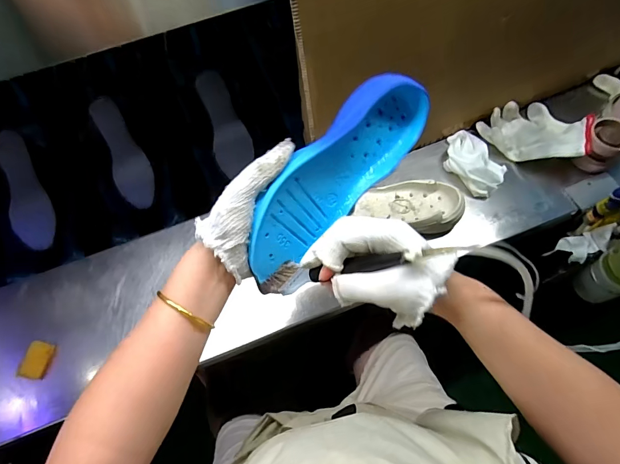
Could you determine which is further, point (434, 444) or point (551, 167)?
point (551, 167)

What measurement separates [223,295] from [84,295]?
38.7 centimetres

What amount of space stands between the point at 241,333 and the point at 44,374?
1.773ft

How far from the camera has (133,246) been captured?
0.638m

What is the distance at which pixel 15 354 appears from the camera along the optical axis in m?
0.567

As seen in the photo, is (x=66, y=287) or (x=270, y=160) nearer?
(x=270, y=160)

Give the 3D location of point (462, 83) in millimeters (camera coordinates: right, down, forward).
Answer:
(237, -231, 574)

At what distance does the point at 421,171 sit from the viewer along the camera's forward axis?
0.664 m

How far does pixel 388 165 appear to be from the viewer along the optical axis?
0.381m

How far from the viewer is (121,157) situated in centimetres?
71.2

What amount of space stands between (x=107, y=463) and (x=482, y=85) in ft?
2.182

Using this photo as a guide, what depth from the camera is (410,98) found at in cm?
36.1

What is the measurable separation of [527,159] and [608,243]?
0.197 m

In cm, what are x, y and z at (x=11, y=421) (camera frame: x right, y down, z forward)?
(-42.8, 27.2, 53.2)

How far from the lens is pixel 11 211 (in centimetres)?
68.9

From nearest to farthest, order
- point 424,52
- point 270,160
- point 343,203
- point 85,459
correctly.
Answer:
point 85,459 < point 270,160 < point 343,203 < point 424,52

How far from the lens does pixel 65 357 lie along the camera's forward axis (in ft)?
1.864

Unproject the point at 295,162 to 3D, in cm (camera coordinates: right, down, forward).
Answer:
(-1.3, -6.5, 34.4)

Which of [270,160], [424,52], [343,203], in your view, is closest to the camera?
[270,160]

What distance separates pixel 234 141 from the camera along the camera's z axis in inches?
28.81

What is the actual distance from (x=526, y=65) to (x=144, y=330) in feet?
2.202

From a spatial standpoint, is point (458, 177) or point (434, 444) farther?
point (458, 177)

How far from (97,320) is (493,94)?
744 mm
